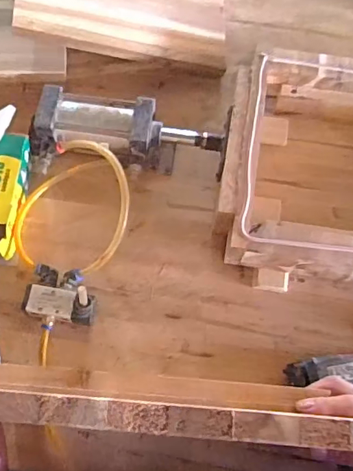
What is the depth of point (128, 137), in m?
0.69
